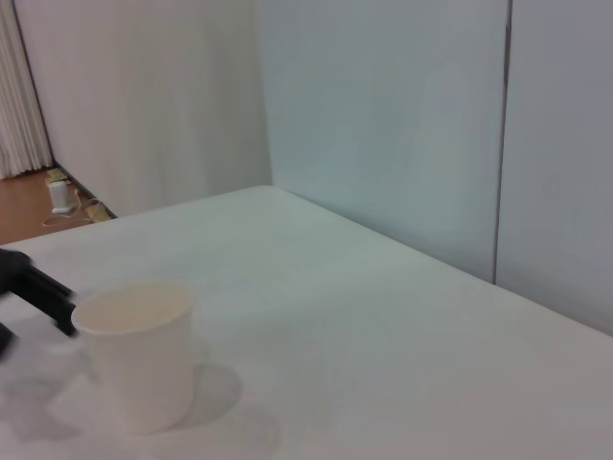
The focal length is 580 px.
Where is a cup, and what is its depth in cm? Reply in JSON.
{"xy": [156, 337], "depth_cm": 33.7}
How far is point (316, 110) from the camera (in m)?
0.700
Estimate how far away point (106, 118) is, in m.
1.814
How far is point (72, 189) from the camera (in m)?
2.643
